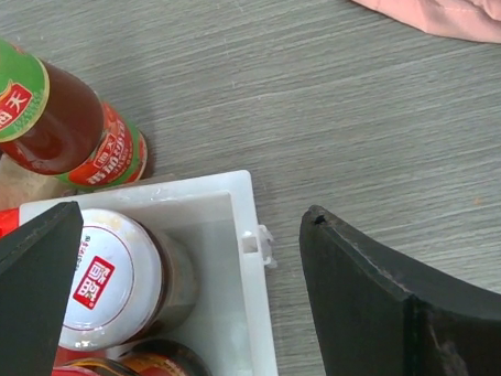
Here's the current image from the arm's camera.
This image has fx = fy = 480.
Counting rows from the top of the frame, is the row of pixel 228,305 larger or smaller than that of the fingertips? The row number is larger for pixel 228,305.
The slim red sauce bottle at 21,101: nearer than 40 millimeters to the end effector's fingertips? Nope
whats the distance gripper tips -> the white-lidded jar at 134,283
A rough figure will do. The white-lidded jar at 134,283 is 0.07 meters away.
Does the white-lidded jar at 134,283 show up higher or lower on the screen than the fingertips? In the picture, the white-lidded jar at 134,283 appears lower than the fingertips.
